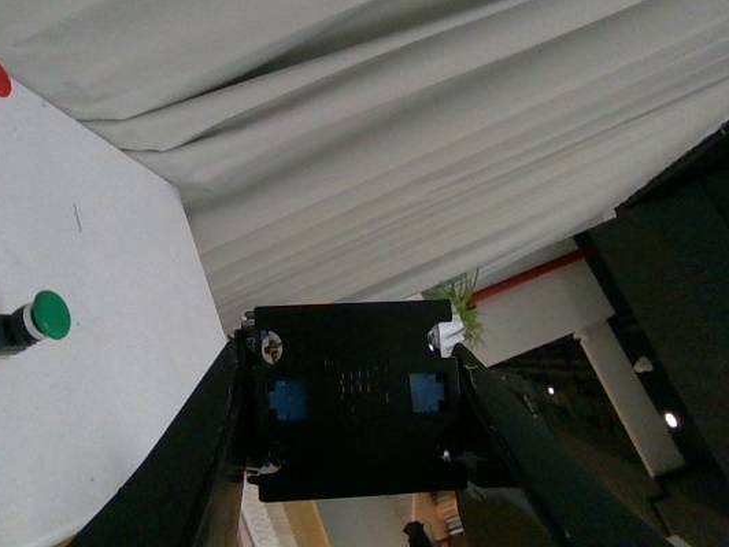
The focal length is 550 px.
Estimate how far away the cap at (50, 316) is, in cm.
41.0
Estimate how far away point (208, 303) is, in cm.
95.0
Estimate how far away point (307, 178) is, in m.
1.035
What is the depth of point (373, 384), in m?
0.086
